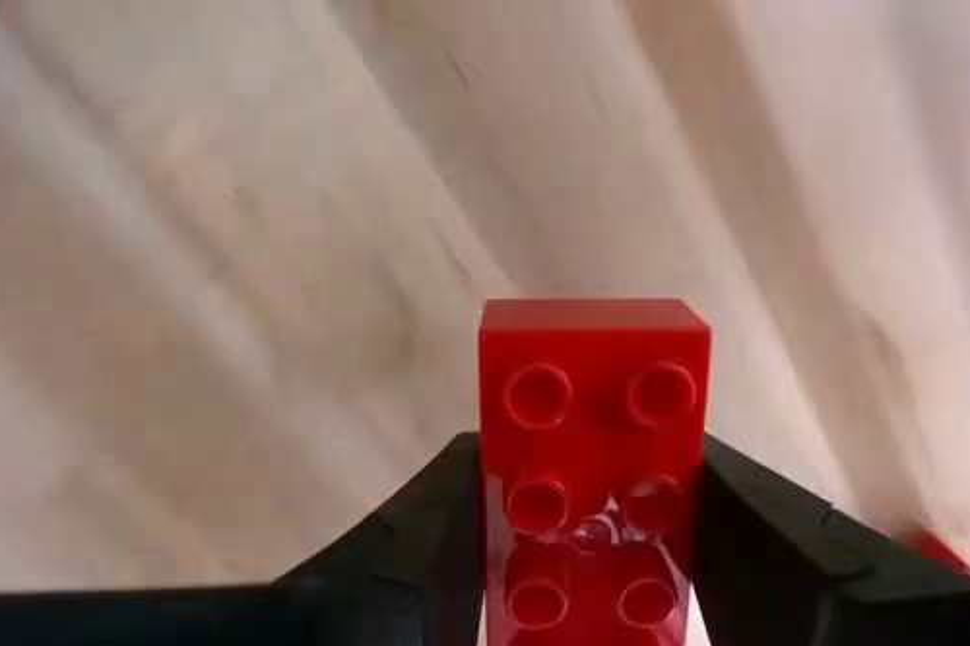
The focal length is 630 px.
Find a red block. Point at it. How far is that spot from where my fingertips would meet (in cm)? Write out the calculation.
Where the fingertips would meet: at (590, 459), depth ≈ 10.9 cm
Red block: at (592, 365), depth ≈ 8.1 cm
Ahead = object depth − fingertip depth = 8.1 − 10.9 = -2.8 cm
Right of the fingertips ≈ -0.2 cm
Down from the fingertips ≈ -1.7 cm
Distance = √(ahead² + right² + down²) = √((-2.8)² + (-0.2)² + (-1.7)²) = 3.3 cm
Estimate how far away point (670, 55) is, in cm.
11.8
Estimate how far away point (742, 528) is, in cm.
7.7
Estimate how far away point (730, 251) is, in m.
0.135
